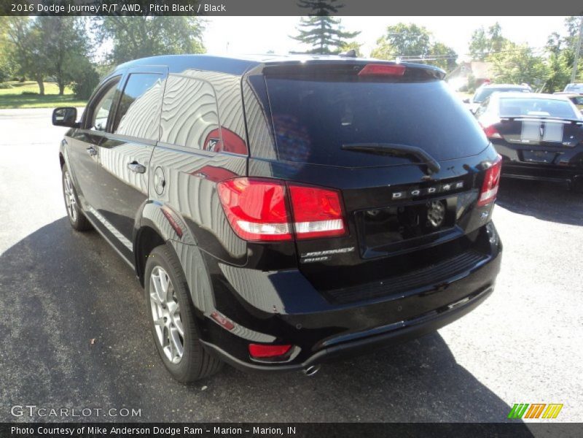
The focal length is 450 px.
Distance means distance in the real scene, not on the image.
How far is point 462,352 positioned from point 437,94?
5.34 ft

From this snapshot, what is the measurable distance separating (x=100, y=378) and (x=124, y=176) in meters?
1.35

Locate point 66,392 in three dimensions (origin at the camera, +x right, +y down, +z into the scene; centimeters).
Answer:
(-127, 98, 254)

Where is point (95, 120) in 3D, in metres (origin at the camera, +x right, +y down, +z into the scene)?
(-1.79, -0.90, 4.14)

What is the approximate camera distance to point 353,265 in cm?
210

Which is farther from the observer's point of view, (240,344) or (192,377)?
(192,377)

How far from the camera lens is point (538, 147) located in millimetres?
6414

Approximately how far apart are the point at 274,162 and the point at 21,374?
2.06 meters

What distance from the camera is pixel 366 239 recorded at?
2113 mm

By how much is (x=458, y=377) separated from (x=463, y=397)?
18 centimetres

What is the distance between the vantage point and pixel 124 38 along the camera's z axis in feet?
172

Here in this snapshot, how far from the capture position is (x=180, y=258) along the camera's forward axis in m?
2.37

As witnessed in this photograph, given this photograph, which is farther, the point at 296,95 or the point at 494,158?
the point at 494,158

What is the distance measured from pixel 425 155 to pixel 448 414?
1360 millimetres

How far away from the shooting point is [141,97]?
3205mm

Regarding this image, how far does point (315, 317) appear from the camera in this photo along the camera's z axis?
1976 millimetres

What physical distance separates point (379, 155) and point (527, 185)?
6693 mm

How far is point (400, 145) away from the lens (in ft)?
7.25

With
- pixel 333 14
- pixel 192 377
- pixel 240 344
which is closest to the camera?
pixel 240 344

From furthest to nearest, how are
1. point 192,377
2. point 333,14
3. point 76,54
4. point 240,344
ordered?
point 333,14 → point 76,54 → point 192,377 → point 240,344

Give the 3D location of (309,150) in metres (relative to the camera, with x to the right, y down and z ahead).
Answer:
(0.08, -0.31, 2.03)

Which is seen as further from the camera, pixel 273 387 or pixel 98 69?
pixel 98 69

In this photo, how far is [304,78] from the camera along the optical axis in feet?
7.31
